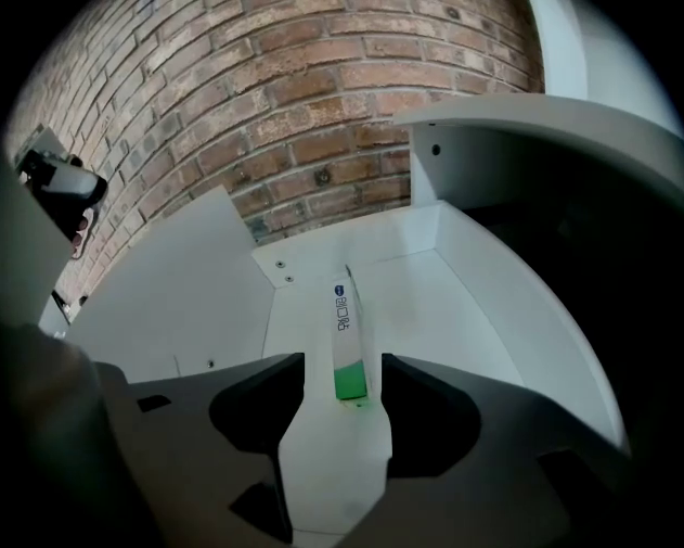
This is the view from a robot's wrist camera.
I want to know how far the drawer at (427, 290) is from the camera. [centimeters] 21
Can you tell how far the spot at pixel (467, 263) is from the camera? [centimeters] 18
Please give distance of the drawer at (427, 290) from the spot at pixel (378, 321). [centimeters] 8
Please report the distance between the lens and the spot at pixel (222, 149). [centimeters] 23
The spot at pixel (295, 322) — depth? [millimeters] 224
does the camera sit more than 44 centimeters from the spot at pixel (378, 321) No.
